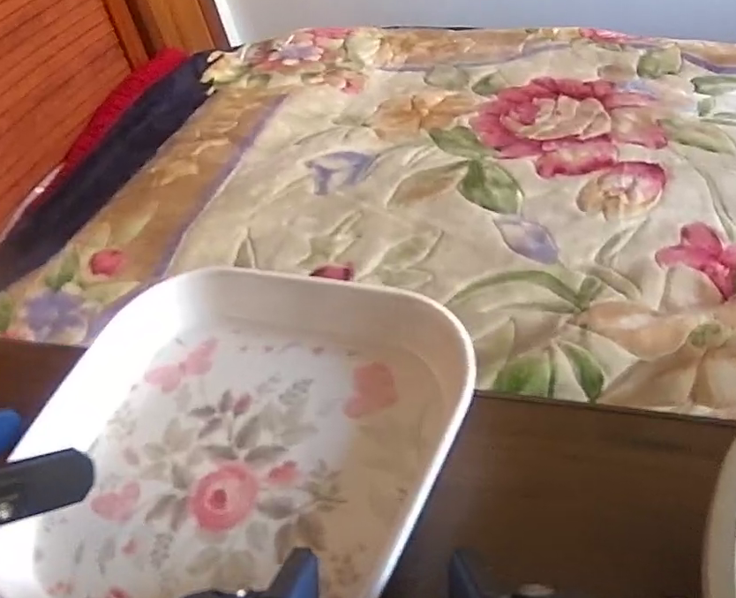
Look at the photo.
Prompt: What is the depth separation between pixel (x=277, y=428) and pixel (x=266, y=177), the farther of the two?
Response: My estimate is 659 millimetres.

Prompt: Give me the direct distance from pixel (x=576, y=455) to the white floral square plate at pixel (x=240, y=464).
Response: approx 99 millimetres

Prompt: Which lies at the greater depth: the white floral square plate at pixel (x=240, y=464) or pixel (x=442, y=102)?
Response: Pixel (x=442, y=102) is further.

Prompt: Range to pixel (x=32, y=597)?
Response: It's roughly 159 millimetres from the lens.

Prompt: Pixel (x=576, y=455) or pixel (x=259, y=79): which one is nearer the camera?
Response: Pixel (x=576, y=455) is in front.

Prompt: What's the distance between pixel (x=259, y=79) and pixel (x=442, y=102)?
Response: Around 336 millimetres.

